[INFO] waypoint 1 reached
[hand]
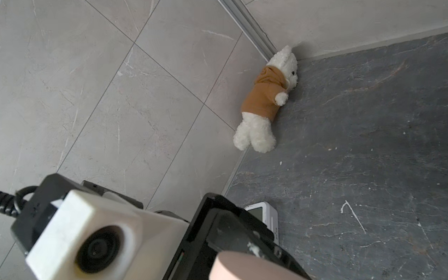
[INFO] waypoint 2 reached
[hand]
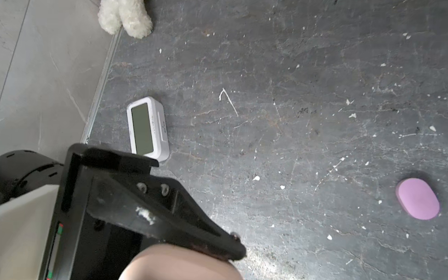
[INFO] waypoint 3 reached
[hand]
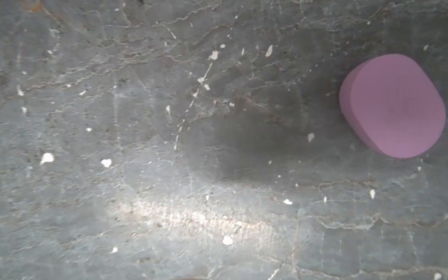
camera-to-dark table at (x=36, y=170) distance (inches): 7
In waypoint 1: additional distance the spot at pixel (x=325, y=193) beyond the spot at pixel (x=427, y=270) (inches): 7
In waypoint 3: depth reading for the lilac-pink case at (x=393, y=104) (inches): 6
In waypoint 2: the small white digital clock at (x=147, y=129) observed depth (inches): 21
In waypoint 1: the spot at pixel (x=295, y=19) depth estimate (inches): 29
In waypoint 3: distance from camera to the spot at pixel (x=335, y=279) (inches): 7
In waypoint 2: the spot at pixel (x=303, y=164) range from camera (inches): 18
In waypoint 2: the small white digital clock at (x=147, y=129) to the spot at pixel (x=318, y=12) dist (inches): 16
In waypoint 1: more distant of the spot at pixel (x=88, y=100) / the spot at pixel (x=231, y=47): spot at pixel (x=231, y=47)
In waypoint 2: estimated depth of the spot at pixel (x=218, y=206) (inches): 19
